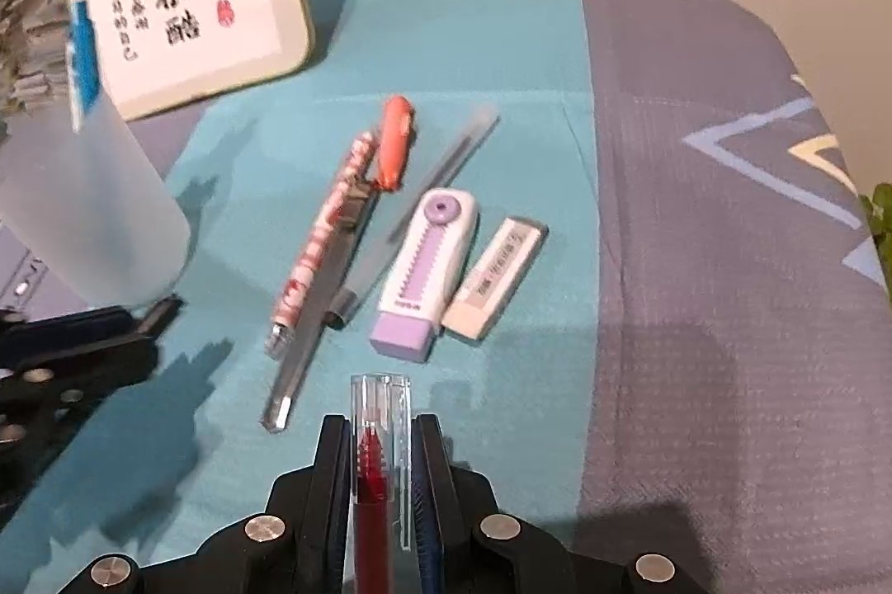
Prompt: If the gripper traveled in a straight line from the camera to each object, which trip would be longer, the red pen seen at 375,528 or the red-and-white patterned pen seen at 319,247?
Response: The red-and-white patterned pen.

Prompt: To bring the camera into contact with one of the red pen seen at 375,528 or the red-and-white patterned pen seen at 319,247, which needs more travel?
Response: The red-and-white patterned pen.

